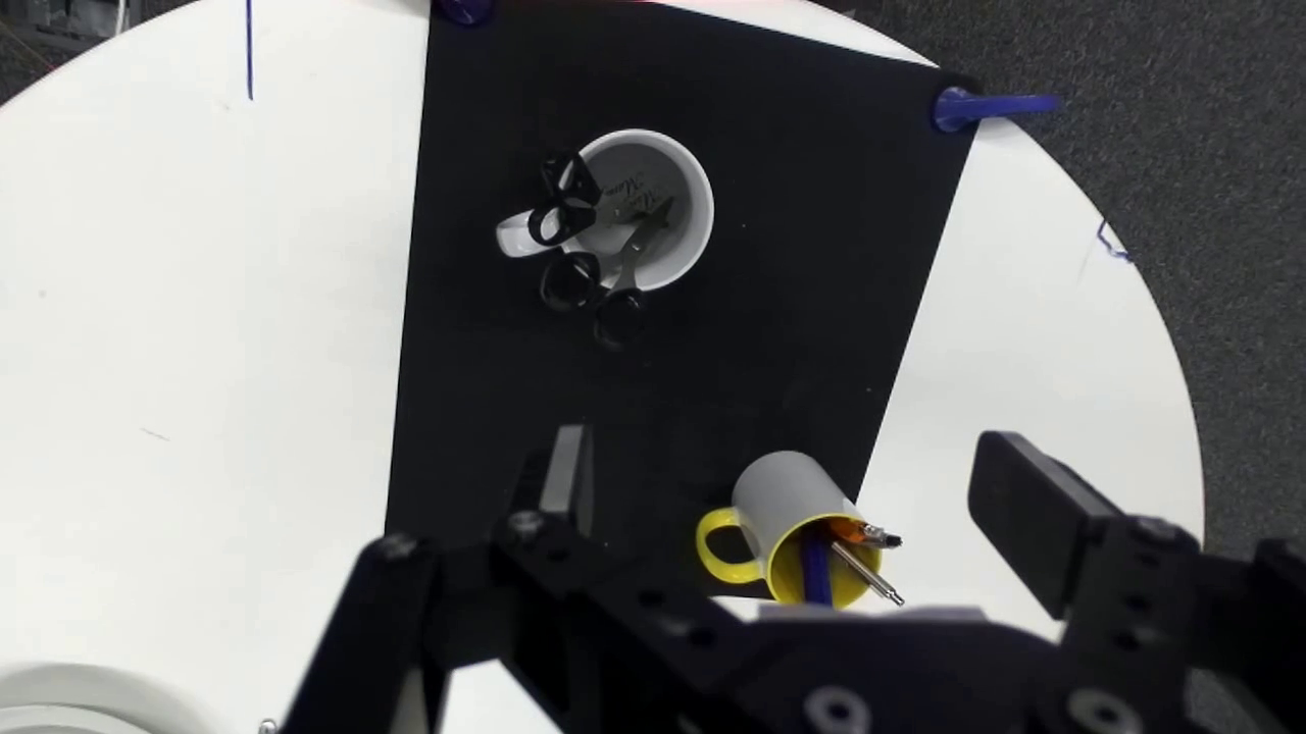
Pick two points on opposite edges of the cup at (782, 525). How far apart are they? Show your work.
Actual span ≈ 10.8 cm
Edge pixels: (732, 582), (828, 475)
Apparent span = √((828 - 732)² + (582 - 475)²) = 144 px
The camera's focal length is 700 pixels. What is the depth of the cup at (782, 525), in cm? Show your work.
Depth = focal length · actual span / apparent span = 700 · 10.8 / 144 = 52.5 cm
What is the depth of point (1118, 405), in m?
0.57
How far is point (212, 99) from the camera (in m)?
0.43
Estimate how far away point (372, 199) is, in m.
0.46
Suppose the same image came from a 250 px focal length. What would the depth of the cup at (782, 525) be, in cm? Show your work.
Depth = focal length · actual span / apparent span = 250 · 10.8 / 144 = 18.8 cm
